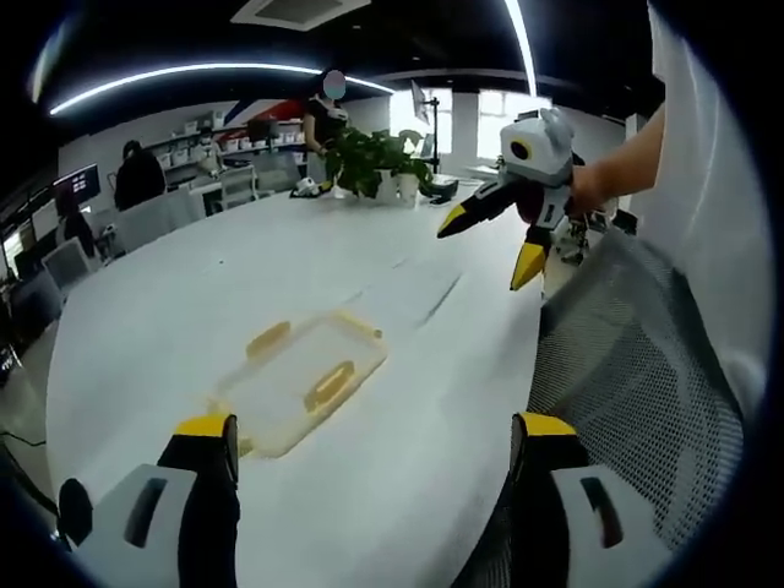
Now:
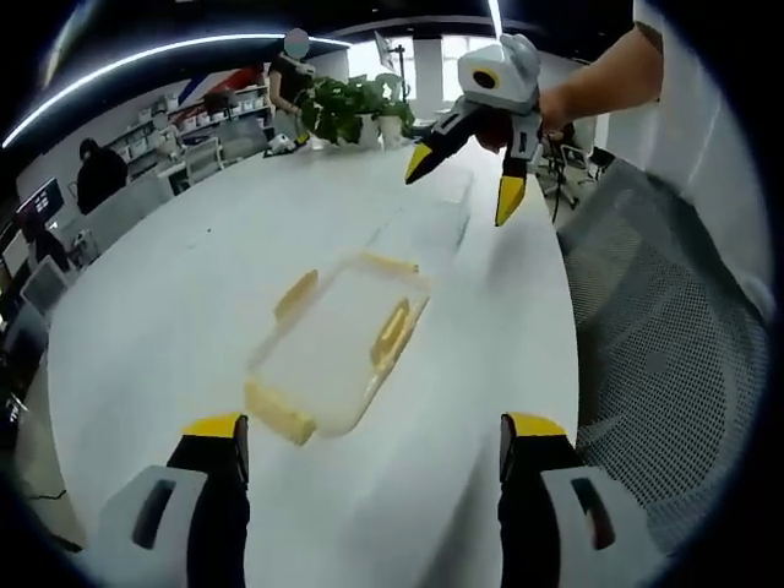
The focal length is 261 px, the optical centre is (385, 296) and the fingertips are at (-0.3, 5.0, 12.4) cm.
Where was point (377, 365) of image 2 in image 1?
[311, 411]
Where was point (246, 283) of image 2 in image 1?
[238, 318]
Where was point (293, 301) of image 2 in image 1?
[265, 344]
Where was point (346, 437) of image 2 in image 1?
[274, 460]
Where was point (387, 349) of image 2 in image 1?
[323, 400]
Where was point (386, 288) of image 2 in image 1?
[347, 347]
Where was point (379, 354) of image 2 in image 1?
[313, 403]
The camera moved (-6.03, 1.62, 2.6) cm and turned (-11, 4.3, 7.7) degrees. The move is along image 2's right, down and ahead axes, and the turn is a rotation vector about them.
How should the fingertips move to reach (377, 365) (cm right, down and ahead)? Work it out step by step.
Same point in image 1: (311, 411)
Lens distortion: too large to triangulate
Depth by eye: about 18.2 cm
Right of the camera: about -0.6 cm
Down from the camera: about 5.0 cm
Offset = (right, down, depth) - fingertips = (-0.6, 5.0, 18.2) - (-0.3, 5.0, 12.4) = (-0.3, 0.0, 5.8) cm
Would the fingertips close on that exact spot? no
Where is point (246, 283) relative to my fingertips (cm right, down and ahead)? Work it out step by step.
Same point in image 1: (238, 318)
Lens distortion: too large to triangulate
Depth by eye: about 28.4 cm
Right of the camera: about -16.9 cm
Down from the camera: about -1.6 cm
Offset = (right, down, depth) - fingertips = (-16.9, -1.6, 28.4) - (-0.3, 5.0, 12.4) = (-16.6, -6.6, 16.0) cm
Would the fingertips close on that exact spot? no
